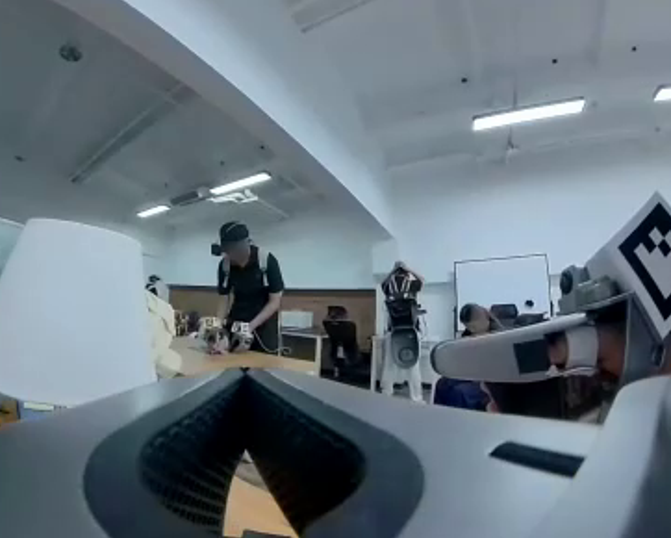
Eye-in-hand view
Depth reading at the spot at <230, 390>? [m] 0.09
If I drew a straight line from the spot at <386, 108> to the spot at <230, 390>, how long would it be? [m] 3.84
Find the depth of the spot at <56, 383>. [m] 0.15
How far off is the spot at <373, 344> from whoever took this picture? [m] 3.62
